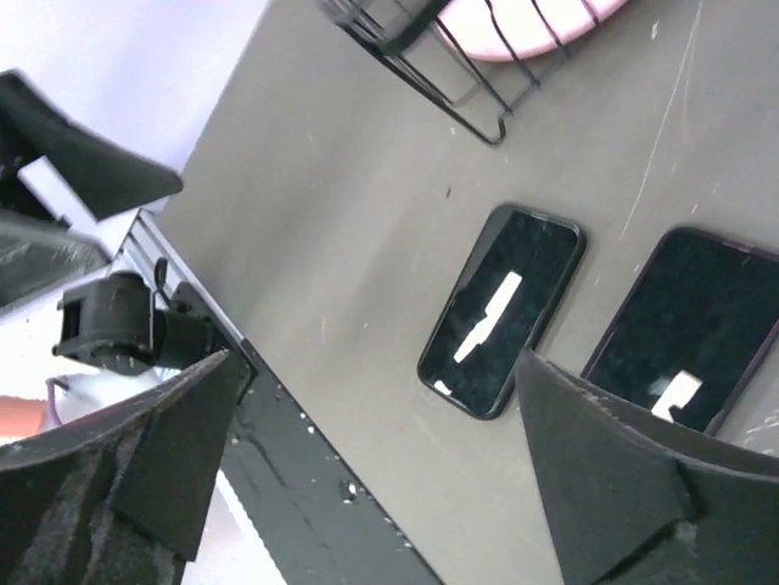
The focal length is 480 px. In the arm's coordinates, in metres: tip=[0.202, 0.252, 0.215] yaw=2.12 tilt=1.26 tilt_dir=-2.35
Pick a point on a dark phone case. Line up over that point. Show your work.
Dark phone case: at (506, 207)
Where the gripper would land: (566, 406)
Gap right in the picture ≈ -0.026 m
Gap up in the picture ≈ 0.146 m
Picture right, in the arm's axes = (cos(yaw), sin(yaw)) = (cos(2.12), sin(2.12)) = (-0.522, 0.853)
Picture up, in the arm's axes = (-sin(yaw), cos(yaw)) = (-0.853, -0.522)
Move = gap right × picture right + gap up × picture up = -0.026 × (-0.522, 0.853) + 0.146 × (-0.853, -0.522) = (-0.111, -0.098) m
Goal = tip + move = (0.202, 0.252) + (-0.111, -0.098) = (0.091, 0.154) m
Distance to move = √((-0.111)² + (-0.098)²) = 0.148 m
Already lined up (within 0.02 m)? 0.148 ≥ 0.02, so no
